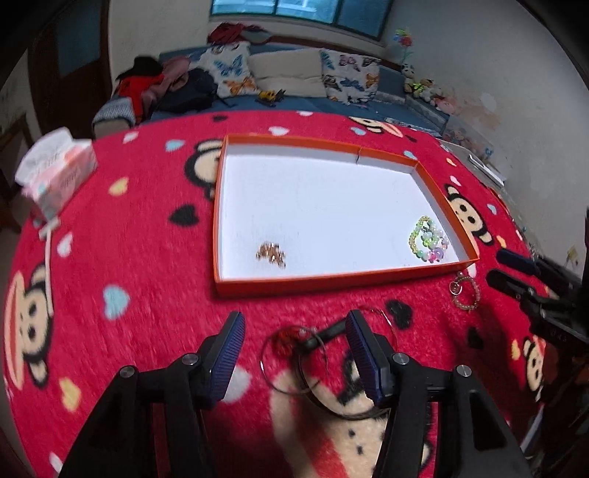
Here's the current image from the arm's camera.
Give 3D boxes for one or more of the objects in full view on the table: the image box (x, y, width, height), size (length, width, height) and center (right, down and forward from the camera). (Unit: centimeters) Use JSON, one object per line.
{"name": "orange and white box", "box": [213, 135, 266, 162], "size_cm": [31.0, 20.2, 3.0], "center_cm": [7.5, -4.5, 24.2]}

